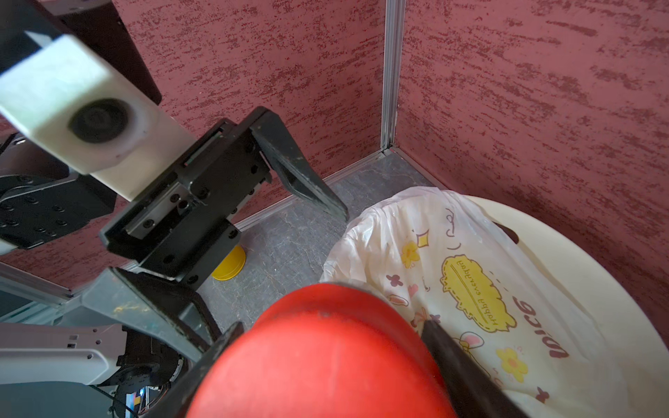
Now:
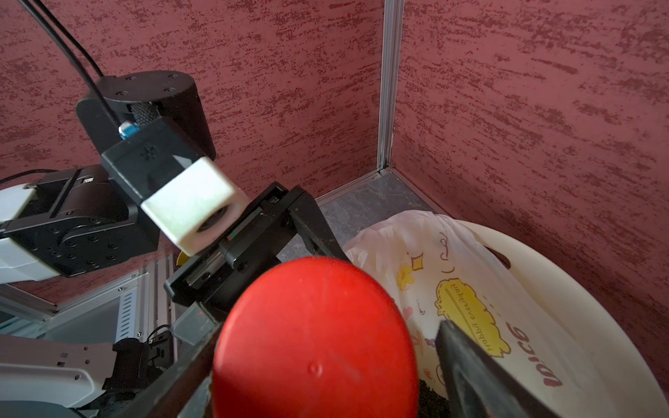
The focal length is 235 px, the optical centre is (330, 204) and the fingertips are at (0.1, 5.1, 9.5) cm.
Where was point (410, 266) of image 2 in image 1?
[415, 243]
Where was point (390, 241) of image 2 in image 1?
[394, 219]
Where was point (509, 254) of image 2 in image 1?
[517, 229]
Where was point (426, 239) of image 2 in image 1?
[432, 216]
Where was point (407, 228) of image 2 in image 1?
[412, 205]
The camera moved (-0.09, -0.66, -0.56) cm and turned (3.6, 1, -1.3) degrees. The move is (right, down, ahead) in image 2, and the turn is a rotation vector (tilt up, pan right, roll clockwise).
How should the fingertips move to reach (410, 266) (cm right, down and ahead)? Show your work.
In image 1: (415, 243)
Lens distortion: small
Without the rotation = (415, 243) rotated by (-3.6, -1, 1.3) degrees = (410, 260)
Parallax in y = 260 - 266 = -6 px, too small to triangulate
Depth by eye ≈ 29.2 cm
Right of the camera ≈ 10.0 cm
Down from the camera ≈ 7.2 cm
From the fingertips = (right, down, depth) - fingertips = (10.0, 7.2, 29.2) - (0.1, 5.1, 9.5) = (9.9, 2.1, 19.7) cm
Is that point where the fingertips would close? no
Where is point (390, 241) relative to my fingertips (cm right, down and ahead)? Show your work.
In image 1: (394, 219)
Lens distortion: small
Without the rotation = (394, 219) rotated by (-3.6, -1, 1.3) degrees = (389, 235)
Parallax in y = 235 - 241 = -6 px, too small to triangulate
Depth by eye ≈ 28.3 cm
Right of the camera ≈ 7.2 cm
Down from the camera ≈ 4.2 cm
From the fingertips = (right, down, depth) - fingertips = (7.2, 4.2, 28.3) - (0.1, 5.1, 9.5) = (7.1, -0.9, 18.8) cm
Is that point where the fingertips would close? no
